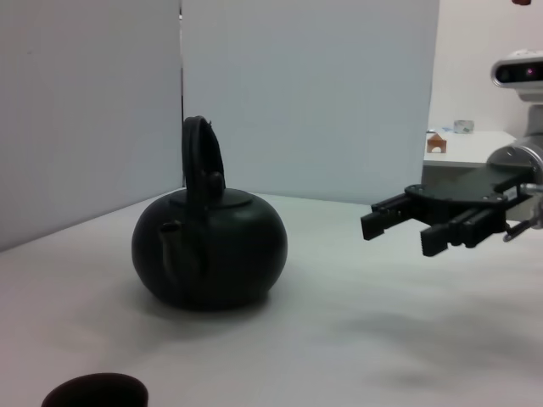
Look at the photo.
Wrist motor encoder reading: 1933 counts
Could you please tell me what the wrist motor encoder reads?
1933 counts
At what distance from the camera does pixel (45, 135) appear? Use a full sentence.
Measured from the camera, pixel (45, 135) is 0.602 metres away.
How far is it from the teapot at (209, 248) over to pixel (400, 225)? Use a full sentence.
The teapot at (209, 248) and pixel (400, 225) are 0.372 metres apart.
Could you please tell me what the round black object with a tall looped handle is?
A teapot or kettle
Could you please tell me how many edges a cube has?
Twelve
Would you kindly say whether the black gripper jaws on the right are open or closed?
Open
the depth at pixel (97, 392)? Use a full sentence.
The distance between the lens and pixel (97, 392) is 0.283 metres.
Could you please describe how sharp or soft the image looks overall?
Somewhat soft and slightly blurry
